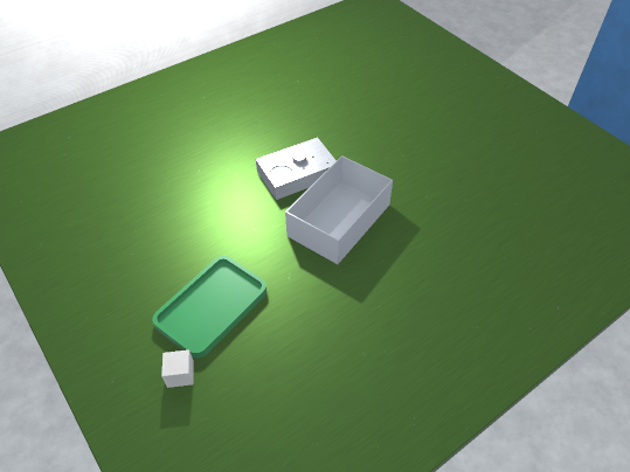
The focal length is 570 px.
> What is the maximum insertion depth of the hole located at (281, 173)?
0.3 centimeters.
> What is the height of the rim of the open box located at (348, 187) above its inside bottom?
7.0 centimeters.
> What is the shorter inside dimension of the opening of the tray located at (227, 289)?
10.7 centimeters.
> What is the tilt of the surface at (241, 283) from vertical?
90°.
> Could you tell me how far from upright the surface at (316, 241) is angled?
0°.
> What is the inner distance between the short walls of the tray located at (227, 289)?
17.3 centimeters.
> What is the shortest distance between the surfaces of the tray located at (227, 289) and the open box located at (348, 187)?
11.8 centimeters.
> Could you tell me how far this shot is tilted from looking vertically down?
40°.
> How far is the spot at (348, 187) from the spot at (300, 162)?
11.5 centimeters.
